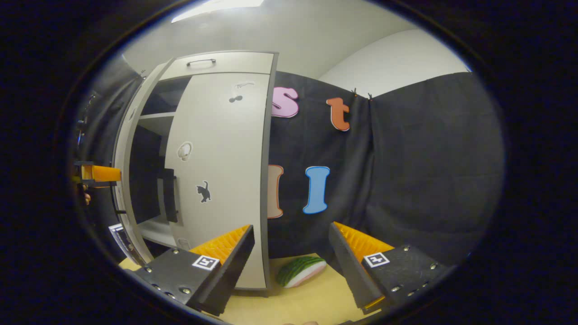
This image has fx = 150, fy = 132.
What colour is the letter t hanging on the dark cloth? The letter t is orange-red.
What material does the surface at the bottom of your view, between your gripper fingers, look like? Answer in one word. Wood
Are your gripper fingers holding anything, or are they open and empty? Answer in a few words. Open and empty
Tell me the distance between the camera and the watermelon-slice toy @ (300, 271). Estimated at 523 mm.
